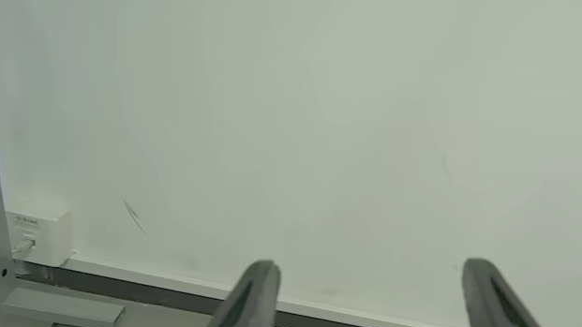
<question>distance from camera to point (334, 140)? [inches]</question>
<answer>It's 27in away.</answer>
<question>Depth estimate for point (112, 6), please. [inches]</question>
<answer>Close to 26in.</answer>
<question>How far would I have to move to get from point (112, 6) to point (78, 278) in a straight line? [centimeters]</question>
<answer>approx 44cm</answer>
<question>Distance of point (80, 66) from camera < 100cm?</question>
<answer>Yes</answer>
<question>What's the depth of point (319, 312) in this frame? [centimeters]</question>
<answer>That's 77cm.</answer>
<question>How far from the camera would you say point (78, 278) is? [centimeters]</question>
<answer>81cm from the camera.</answer>
